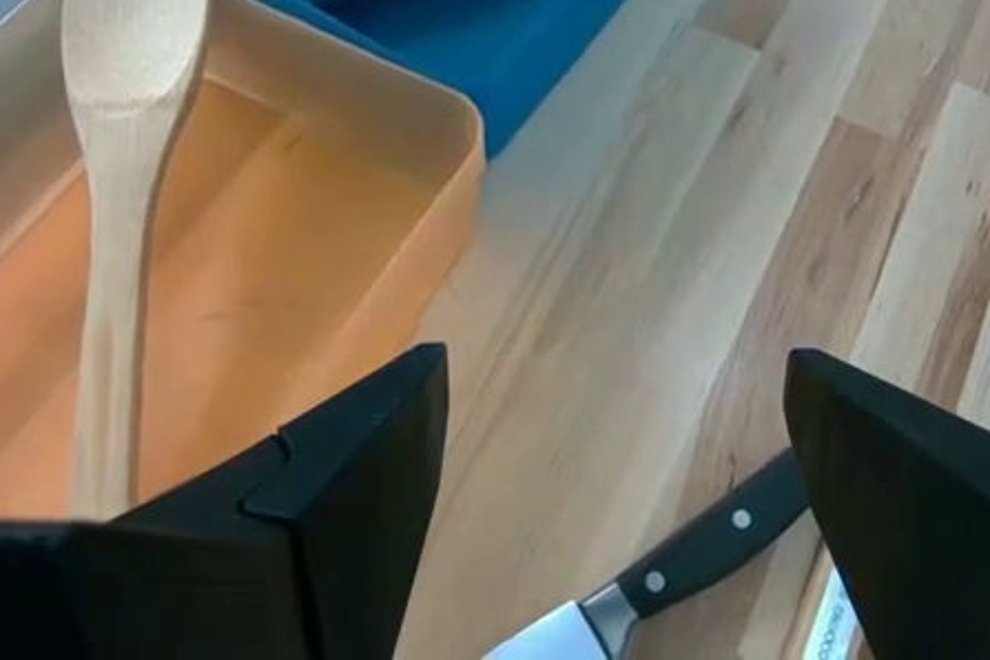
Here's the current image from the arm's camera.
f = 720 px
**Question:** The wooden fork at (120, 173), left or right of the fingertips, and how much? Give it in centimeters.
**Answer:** That's 17 cm left.

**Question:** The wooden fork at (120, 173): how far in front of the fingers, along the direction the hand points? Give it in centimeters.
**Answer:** 15 cm.

